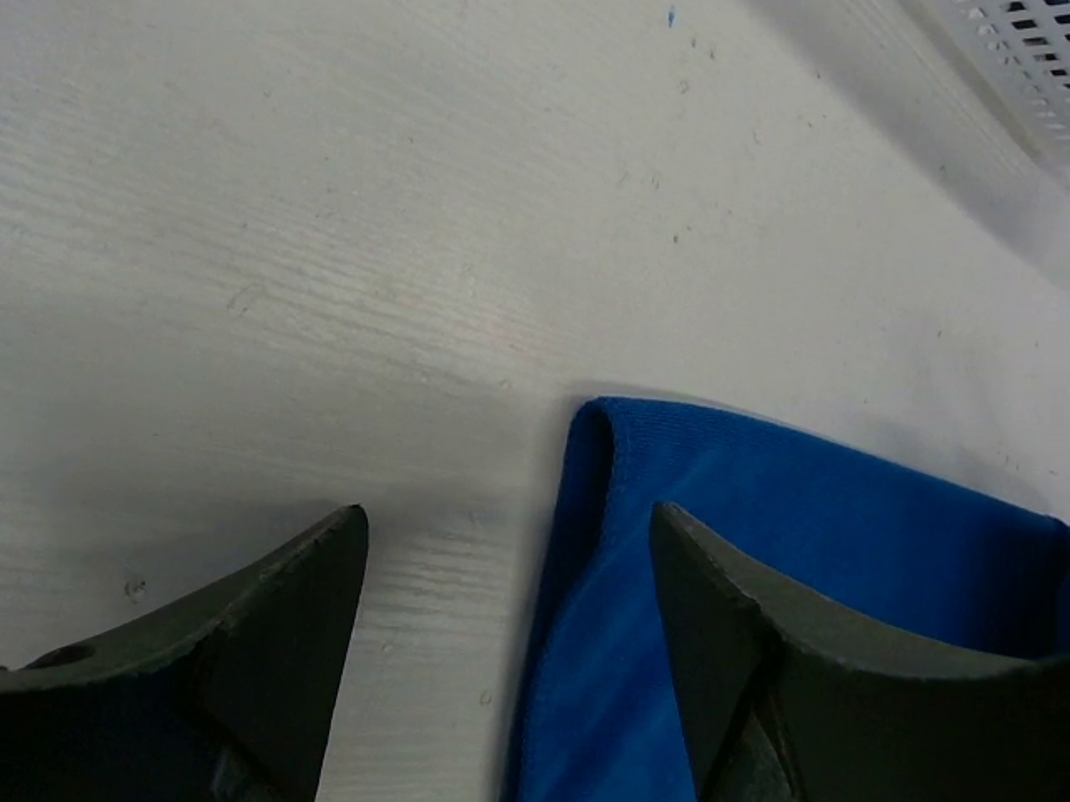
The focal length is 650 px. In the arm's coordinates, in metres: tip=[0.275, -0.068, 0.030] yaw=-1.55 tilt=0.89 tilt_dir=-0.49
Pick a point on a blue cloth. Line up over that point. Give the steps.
Blue cloth: pixel (942, 560)
Spot straight below the gripper: (466, 493)
Offset right in the image ≈ 0.243 m
Offset up in the image ≈ -0.062 m
Image right, in the arm's axes = (cos(yaw), sin(yaw)) = (cos(-1.55), sin(-1.55)) = (0.021, -1.000)
Image up, in the arm's axes = (-sin(yaw), cos(yaw)) = (1.000, 0.021)
Move = offset right × image right + offset up × image up = 0.243 × (0.021, -1.000) + (-0.062) × (1.000, 0.021) = (-0.057, -0.244) m
Target = tip + move = (0.275, -0.068) + (-0.057, -0.244) = (0.218, -0.312) m
Distance to move = √((-0.057)² + (-0.244)²) = 0.251 m
Lined up already (within 0.02 m)? 0.251 ≥ 0.02, so no
